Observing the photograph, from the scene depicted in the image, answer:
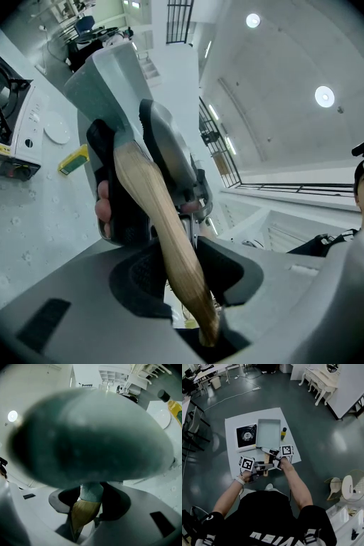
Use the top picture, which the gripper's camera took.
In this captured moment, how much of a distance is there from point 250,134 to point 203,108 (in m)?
2.858

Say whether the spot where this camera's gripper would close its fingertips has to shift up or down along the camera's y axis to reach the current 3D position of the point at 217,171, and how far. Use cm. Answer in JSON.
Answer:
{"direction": "up", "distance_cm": 47.4}

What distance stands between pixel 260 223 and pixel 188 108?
2.899 metres

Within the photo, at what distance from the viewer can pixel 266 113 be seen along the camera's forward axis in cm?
342.9

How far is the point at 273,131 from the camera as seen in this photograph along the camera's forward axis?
3.528 meters

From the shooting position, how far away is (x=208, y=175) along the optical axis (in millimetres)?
4177

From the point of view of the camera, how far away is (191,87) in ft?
7.504

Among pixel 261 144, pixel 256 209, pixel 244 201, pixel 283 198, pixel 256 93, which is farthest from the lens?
pixel 261 144

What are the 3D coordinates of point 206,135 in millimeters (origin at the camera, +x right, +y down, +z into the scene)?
(994, -1975, 4282)

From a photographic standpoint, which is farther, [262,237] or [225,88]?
[225,88]

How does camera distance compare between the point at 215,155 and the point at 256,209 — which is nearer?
the point at 256,209

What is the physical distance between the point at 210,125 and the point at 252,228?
4.169m

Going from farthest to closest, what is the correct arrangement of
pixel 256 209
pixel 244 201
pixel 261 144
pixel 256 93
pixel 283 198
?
pixel 261 144 > pixel 256 93 > pixel 244 201 > pixel 256 209 > pixel 283 198

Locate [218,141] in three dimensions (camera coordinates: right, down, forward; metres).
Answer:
(1.555, -1.759, 4.305)

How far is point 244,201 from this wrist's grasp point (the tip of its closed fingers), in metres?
2.791

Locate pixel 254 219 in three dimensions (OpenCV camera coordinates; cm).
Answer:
(121.4, 63.2, 155.0)

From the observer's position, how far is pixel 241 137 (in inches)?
220.32

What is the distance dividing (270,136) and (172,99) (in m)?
4.504

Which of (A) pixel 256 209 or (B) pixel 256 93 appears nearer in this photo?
(A) pixel 256 209

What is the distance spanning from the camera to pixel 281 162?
371.1cm

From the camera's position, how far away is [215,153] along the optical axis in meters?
4.217

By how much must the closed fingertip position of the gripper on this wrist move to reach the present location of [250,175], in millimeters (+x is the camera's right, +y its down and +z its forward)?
(3461, -371, 4779)

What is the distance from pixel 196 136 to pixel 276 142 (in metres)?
3.971

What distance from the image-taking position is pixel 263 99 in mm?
3225

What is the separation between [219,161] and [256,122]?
2.849m

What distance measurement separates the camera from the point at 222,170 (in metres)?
4.393
